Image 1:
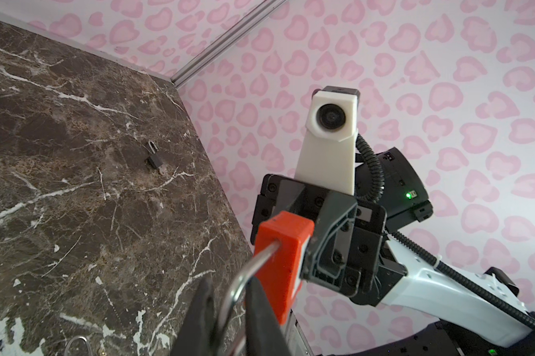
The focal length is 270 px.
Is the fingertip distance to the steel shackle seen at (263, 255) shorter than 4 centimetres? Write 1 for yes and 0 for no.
1
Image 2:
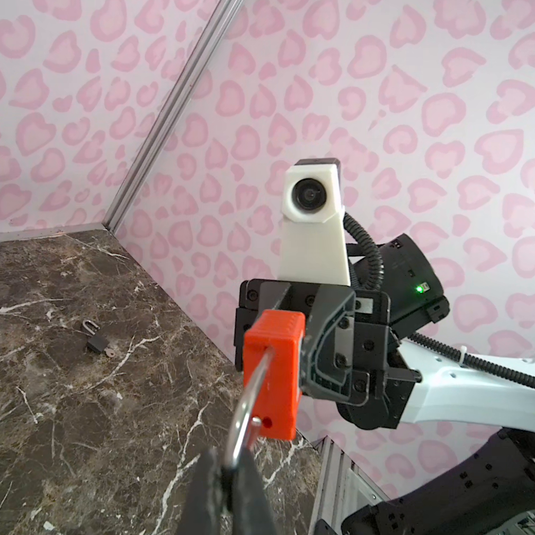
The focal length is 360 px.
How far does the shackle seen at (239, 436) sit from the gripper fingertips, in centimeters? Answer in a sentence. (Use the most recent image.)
I'd put it at 1.1 centimetres.
